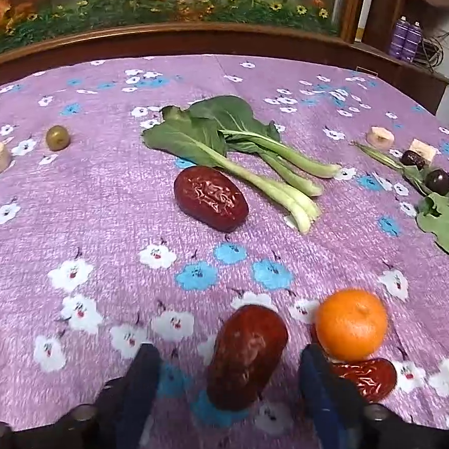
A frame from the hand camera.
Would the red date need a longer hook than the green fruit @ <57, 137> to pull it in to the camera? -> No
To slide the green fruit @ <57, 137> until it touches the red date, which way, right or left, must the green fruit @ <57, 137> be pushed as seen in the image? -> Right
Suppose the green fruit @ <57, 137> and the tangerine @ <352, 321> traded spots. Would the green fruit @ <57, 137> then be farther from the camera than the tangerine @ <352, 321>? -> No
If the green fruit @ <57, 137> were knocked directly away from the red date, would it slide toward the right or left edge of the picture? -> Left
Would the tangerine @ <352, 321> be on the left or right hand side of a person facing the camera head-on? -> Left
